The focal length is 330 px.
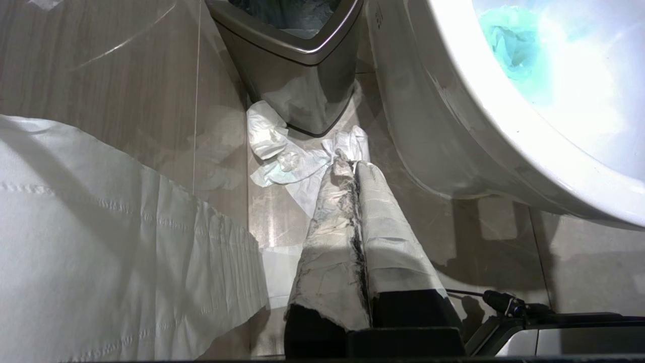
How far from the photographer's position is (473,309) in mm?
641

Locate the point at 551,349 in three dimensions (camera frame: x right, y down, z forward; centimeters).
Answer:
(27.7, 19.7, 39.5)

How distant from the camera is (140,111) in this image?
341 mm

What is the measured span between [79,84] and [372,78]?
0.653 metres

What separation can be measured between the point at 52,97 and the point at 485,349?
1.730 feet

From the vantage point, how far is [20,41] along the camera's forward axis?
0.696 ft

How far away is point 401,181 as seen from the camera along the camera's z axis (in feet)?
2.380

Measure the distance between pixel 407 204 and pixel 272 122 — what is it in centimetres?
34.4

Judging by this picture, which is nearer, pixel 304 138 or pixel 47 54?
pixel 47 54

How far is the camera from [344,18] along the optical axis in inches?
19.17

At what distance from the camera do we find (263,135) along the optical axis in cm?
71.0

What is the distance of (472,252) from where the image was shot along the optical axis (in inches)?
26.57

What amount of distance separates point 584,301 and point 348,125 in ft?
1.977

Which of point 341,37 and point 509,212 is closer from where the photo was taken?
point 341,37

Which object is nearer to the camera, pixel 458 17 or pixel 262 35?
pixel 458 17

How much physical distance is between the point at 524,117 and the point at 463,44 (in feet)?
0.242

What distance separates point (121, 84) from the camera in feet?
1.024

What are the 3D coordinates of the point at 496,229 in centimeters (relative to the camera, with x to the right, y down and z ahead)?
(36.3, 9.0, 68.8)

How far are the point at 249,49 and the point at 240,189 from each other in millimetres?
269

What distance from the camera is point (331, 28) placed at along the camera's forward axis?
48.3 centimetres

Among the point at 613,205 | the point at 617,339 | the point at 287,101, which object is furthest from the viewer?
the point at 287,101

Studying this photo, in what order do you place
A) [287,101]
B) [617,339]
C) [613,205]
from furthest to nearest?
[287,101] > [617,339] > [613,205]

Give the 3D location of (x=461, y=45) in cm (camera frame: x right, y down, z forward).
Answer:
(10.8, -11.1, 25.6)
